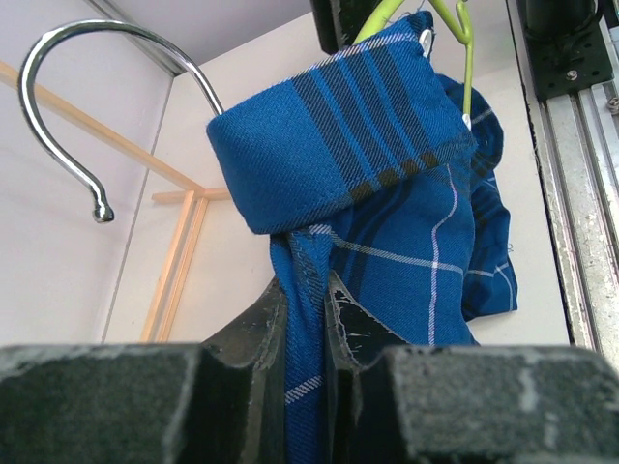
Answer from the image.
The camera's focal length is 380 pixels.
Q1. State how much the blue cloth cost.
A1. Can't tell its price from the photo.

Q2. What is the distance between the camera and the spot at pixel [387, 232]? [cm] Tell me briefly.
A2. The camera is 17.0 centimetres from the spot at pixel [387, 232].

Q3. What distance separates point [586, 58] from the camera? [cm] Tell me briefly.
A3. I'd estimate 40.9 centimetres.

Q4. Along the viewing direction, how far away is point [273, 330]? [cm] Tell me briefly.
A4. About 8.7 centimetres.

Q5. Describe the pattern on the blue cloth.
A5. Plaid, with dark bands and thin white lines.

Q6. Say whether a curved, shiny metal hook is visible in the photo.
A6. Yes, a curved, shiny metal hook is visible.

